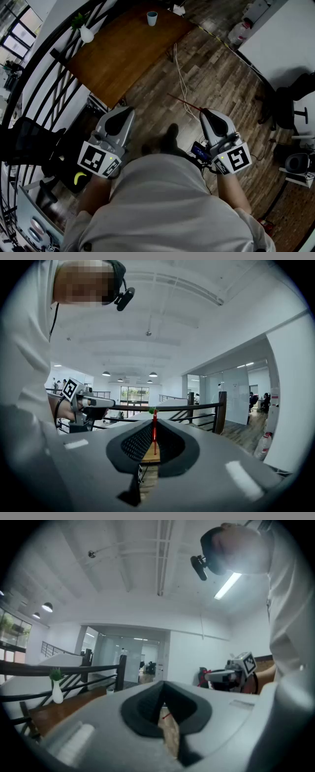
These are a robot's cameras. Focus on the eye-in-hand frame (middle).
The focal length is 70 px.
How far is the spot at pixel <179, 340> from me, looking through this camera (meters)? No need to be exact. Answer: 3.20 m
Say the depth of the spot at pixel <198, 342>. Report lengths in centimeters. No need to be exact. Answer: 219 cm
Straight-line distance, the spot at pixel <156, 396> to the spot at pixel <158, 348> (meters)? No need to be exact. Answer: 3.92 m
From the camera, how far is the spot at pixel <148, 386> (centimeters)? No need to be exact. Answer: 617 cm
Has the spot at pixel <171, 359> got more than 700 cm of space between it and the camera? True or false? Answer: false
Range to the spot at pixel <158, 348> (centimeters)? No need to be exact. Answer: 386 cm
